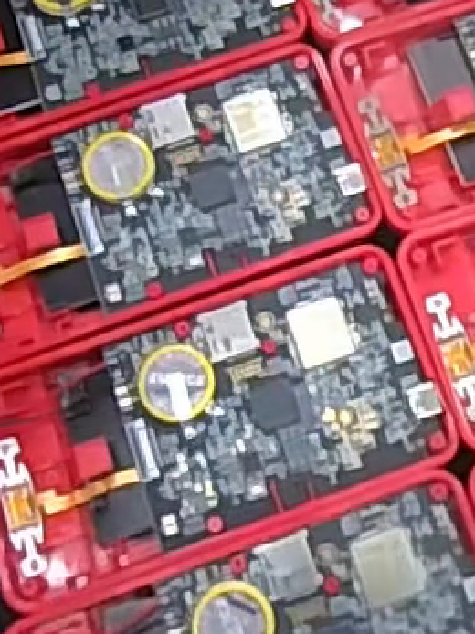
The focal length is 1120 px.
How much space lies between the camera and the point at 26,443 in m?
0.315

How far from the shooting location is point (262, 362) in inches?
12.23

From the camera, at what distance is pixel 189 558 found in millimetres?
300

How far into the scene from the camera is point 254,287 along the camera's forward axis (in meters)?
0.315

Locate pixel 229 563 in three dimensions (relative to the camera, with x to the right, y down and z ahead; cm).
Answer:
(-0.2, 6.2, 29.9)

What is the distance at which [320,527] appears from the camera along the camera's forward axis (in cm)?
30.1

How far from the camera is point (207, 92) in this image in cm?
32.6

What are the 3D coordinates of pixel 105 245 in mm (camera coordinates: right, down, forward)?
(-37, -20, 320)

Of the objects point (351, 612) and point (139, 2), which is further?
point (139, 2)

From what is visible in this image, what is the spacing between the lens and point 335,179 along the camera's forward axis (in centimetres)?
31.9

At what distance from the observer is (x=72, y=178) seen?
32.3 cm

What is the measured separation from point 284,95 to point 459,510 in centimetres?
12.5

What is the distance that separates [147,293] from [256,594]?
0.084 metres

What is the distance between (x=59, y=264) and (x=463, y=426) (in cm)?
12.0

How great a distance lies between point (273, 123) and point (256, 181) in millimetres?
18

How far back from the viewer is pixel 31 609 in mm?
297

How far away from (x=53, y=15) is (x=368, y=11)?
96mm

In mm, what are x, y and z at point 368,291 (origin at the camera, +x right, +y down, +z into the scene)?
(36, -7, 312)

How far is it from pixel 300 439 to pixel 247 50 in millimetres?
114
